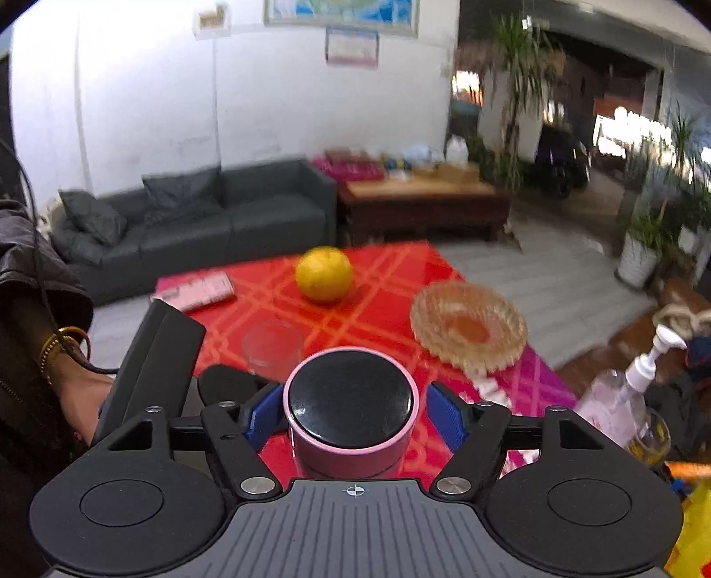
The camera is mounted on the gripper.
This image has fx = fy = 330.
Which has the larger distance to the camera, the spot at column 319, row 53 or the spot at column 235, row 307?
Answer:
The spot at column 319, row 53
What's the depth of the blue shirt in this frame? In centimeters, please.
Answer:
No blue shirt visible
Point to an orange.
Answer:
column 323, row 274
